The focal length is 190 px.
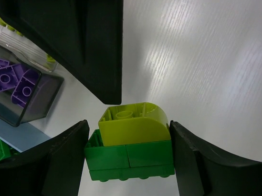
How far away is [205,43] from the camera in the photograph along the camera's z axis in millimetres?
260

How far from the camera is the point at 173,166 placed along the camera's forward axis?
12.6cm

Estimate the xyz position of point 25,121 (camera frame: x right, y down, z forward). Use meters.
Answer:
(-0.139, 0.031, 0.250)

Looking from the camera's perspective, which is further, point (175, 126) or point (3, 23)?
point (3, 23)

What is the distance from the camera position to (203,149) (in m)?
0.09

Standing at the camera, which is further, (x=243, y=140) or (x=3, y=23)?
(x=3, y=23)

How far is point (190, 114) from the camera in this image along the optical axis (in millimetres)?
264

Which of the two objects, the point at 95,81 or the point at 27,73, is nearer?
the point at 95,81

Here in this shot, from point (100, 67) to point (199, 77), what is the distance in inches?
7.45

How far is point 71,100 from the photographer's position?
29.3 centimetres

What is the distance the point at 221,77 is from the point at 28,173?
0.26 metres

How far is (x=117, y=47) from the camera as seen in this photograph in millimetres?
104

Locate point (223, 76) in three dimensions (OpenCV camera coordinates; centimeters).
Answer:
(12.9, -3.0, 25.6)

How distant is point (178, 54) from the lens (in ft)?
0.87

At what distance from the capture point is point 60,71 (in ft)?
0.96

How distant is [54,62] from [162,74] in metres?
0.16

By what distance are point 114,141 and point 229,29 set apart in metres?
0.23

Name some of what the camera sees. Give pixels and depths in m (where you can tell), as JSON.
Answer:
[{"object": "white table", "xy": [212, 59], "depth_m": 0.258}, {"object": "dark grey bin", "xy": [41, 102], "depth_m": 0.269}, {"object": "green brick", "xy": [143, 155], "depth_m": 0.125}, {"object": "blue bin", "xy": [18, 136], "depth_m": 0.249}, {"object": "clear bin", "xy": [21, 44]}, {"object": "yellow-green brick", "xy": [132, 124], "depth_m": 0.120}]
